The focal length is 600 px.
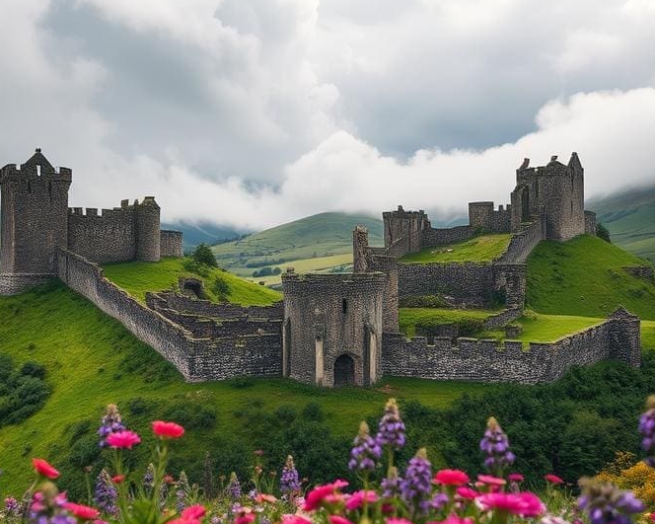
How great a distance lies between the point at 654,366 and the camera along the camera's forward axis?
35358 millimetres

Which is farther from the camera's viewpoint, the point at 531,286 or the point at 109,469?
the point at 531,286

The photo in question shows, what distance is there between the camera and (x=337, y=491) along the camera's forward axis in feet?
16.6

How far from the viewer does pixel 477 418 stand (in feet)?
89.9

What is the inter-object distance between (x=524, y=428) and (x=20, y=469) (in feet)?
72.9

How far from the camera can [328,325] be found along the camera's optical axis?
3051 cm

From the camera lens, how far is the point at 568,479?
26.7 metres

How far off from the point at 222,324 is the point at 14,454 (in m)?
12.4

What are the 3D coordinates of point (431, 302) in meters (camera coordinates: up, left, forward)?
(-2.94, -7.52, 43.92)

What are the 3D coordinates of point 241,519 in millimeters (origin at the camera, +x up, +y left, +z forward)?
(-2147, 725, 4993)

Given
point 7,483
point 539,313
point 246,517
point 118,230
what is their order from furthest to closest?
1. point 118,230
2. point 539,313
3. point 7,483
4. point 246,517

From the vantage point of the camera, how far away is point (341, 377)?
1248 inches

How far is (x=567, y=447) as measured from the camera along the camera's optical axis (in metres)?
26.9

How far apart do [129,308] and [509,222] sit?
37.1 metres

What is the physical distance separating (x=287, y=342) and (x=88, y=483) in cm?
2571

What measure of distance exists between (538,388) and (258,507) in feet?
86.5

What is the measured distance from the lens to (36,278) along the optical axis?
47921 mm

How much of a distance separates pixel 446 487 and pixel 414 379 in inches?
1108

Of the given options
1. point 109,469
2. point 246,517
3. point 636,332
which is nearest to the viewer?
point 246,517

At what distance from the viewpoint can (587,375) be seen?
108 feet

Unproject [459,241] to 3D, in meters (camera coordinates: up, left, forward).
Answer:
(2.00, -12.60, 58.04)

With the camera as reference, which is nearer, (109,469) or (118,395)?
(109,469)
